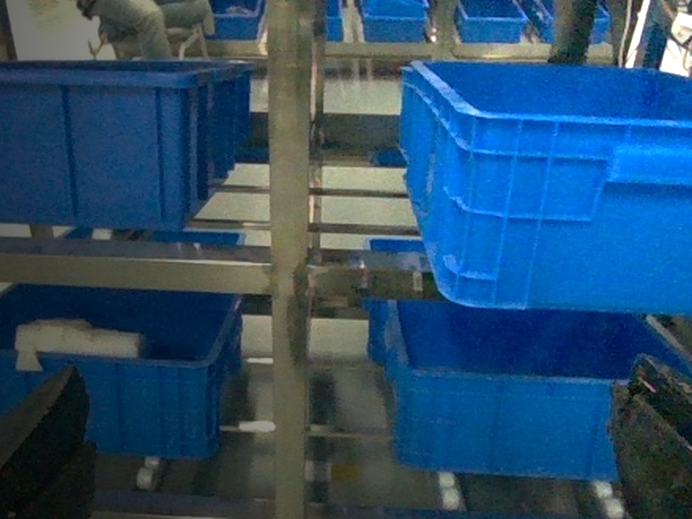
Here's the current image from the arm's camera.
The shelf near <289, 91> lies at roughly 568 millimetres from the camera.
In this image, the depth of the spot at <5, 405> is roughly 913 millimetres.
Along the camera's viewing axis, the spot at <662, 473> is 95 millimetres out.
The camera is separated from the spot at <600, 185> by 489 millimetres.
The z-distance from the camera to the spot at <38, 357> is 881 millimetres.
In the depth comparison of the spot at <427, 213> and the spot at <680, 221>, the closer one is the spot at <680, 221>.
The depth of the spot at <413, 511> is 900 millimetres.
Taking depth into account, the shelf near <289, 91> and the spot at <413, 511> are 620 millimetres apart.
